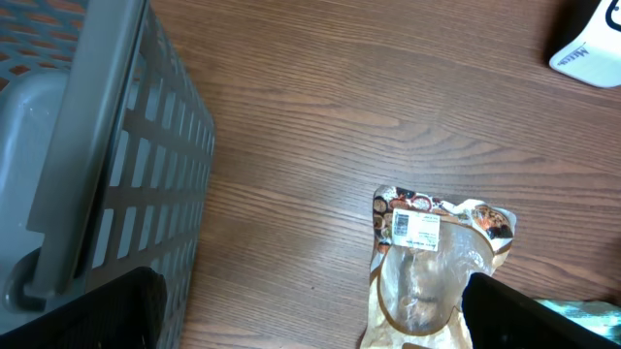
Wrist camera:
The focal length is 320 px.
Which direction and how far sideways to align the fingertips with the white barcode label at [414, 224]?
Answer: Right: 11.1 cm.
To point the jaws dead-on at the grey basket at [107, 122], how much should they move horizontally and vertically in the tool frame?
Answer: Left: 6.8 cm / up: 4.2 cm.
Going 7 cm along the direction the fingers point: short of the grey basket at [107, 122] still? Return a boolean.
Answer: False
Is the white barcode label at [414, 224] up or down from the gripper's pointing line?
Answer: Down.
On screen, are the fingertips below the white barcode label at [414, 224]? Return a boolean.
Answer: True.
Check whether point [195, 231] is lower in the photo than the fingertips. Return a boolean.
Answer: False.
